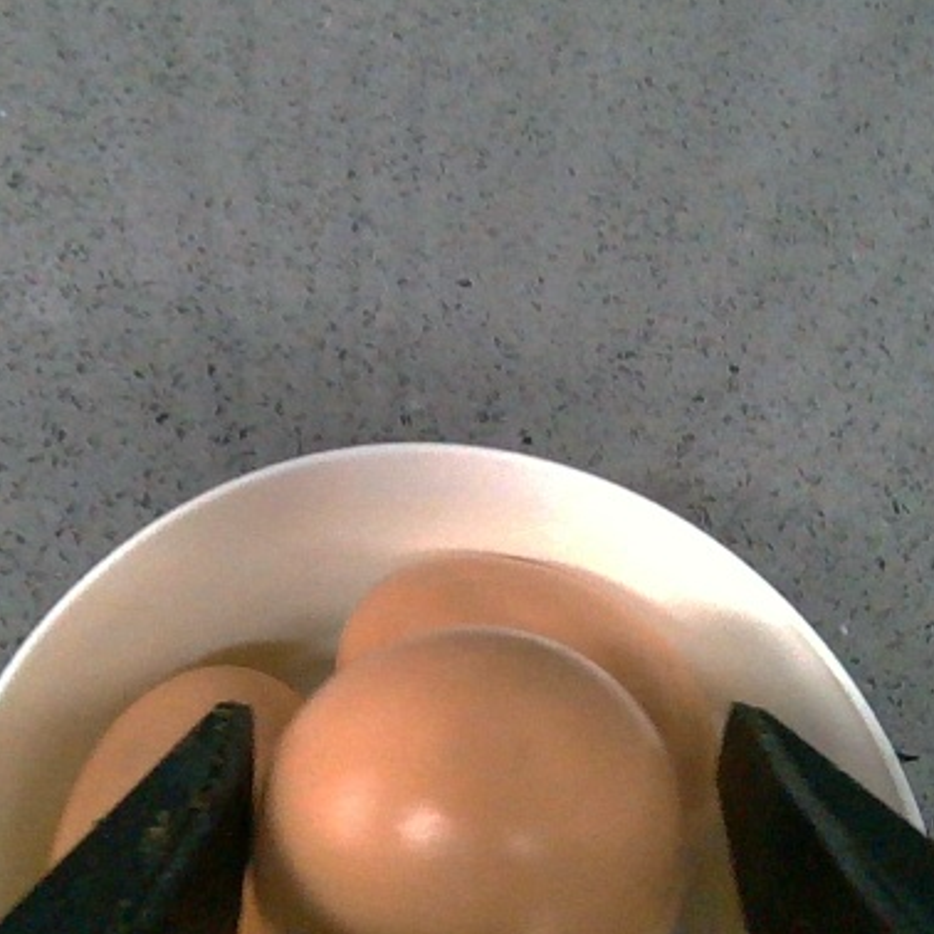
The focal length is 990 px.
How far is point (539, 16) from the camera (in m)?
0.27
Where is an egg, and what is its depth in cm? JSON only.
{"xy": [465, 851], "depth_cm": 8.3}
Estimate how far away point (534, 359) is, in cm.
20.8
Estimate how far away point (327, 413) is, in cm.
19.9
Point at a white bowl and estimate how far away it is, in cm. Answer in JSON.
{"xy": [243, 527], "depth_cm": 13.6}
